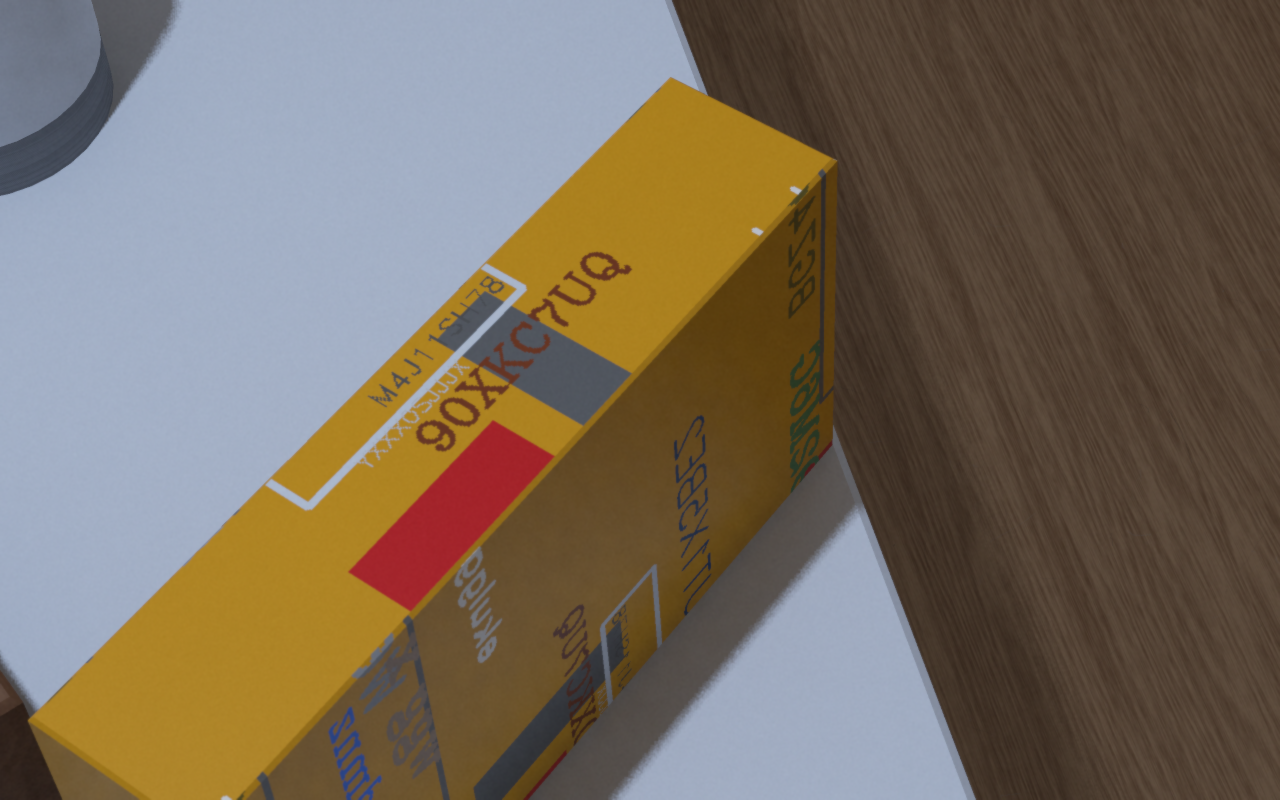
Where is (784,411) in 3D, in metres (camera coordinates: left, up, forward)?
(-0.028, -0.002, 0.524)

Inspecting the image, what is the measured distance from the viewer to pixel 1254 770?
1.337m

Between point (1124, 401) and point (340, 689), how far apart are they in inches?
43.51

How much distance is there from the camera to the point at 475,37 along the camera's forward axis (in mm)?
634

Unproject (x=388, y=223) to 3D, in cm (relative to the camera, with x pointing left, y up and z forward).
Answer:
(5.6, 3.9, 60.0)

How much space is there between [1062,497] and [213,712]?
3.491 ft

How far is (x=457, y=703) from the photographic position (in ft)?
1.510

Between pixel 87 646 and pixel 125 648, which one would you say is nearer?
pixel 125 648

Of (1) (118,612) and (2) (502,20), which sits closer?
(1) (118,612)

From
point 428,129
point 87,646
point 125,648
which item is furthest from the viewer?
point 428,129

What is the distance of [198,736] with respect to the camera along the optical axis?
41.8cm

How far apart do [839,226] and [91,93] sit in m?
0.987

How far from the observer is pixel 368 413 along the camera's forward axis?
0.456 m

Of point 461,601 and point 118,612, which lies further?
point 118,612

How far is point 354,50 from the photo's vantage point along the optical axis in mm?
634

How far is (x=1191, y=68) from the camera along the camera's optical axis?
1633mm

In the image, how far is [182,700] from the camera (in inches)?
16.63

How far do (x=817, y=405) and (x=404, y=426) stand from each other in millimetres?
113

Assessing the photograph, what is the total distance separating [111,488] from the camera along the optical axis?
558mm

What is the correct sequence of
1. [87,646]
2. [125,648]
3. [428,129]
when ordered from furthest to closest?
[428,129]
[87,646]
[125,648]

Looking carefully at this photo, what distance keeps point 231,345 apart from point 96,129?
0.074 metres

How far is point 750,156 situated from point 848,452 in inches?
38.89

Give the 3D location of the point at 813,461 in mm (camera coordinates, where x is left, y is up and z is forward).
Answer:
(-36, -13, 551)
